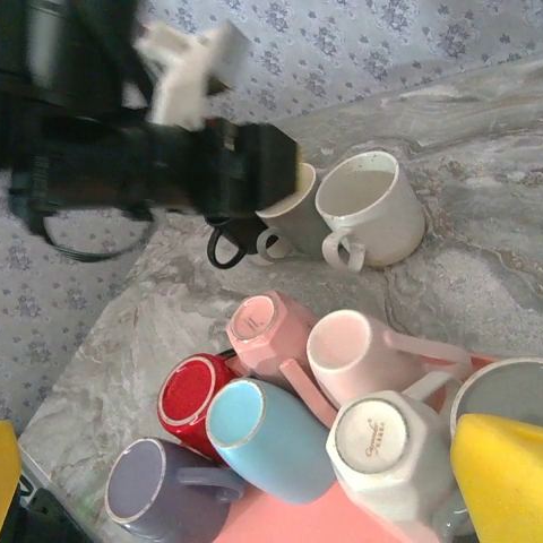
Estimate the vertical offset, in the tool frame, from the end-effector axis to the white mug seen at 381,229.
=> down 7.2 centimeters
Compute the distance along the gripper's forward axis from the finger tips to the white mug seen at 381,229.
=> 33.4 centimeters
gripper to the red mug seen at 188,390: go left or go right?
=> left
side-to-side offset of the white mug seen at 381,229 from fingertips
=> right 14.6 centimeters
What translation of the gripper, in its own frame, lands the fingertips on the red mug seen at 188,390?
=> left 4.1 centimeters / down 20.9 centimeters / forward 26.2 centimeters
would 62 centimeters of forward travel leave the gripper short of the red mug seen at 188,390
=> no
